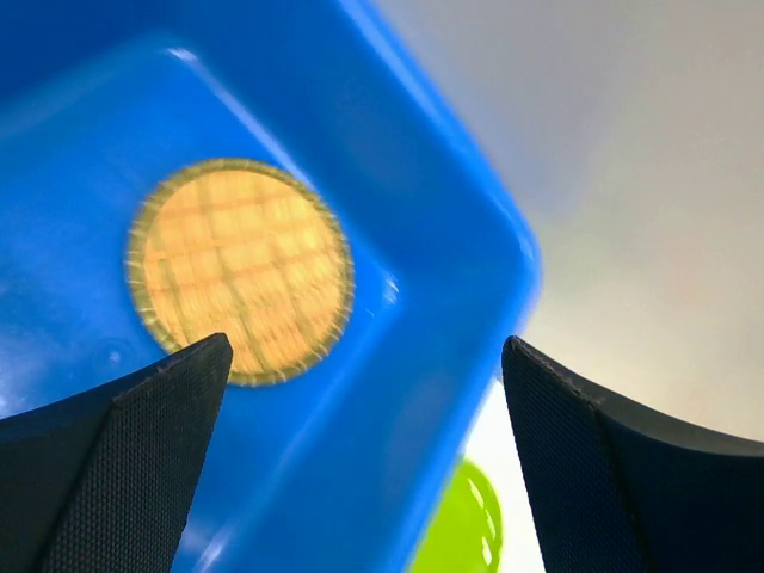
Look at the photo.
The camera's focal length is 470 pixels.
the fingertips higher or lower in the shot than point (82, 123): Lower.
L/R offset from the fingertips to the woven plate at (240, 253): Left by 106mm.
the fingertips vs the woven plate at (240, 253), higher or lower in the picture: Lower.
